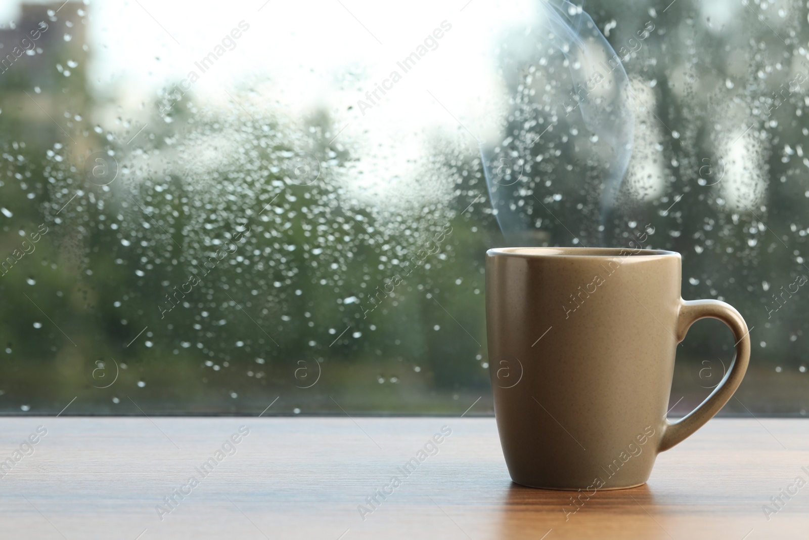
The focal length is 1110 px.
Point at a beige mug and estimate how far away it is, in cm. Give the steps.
Position in the image: (593, 362)
Edge pixels: (590, 248), (593, 488)
Size in pixels = √((593 − 590)² + (488 − 248)²) = 240 px
Physical size ≈ 10.3 cm
Depth = focal length × physical size ÷ size in pixels = 1110 × 10.3 ÷ 240 = 47.6 cm
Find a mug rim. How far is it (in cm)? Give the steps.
Position in the image: (578, 252)
Edge pixels: (486, 252), (679, 253)
Size in pixels = √((679 − 486)² + (253 − 252)²) = 193 px
Physical size ≈ 8.9 cm
Depth = focal length × physical size ÷ size in pixels = 1110 × 8.9 ÷ 193 = 51.2 cm
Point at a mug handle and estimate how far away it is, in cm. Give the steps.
Position in the image: (727, 380)
Edge pixels: (682, 441), (724, 303)
Size in pixels = √((724 − 682)² + (441 − 303)²) = 144 px
Physical size ≈ 6.3 cm
Depth = focal length × physical size ÷ size in pixels = 1110 × 6.3 ÷ 144 = 48.6 cm
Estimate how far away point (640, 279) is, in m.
0.471
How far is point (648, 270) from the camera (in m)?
0.473
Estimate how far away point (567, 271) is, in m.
0.467
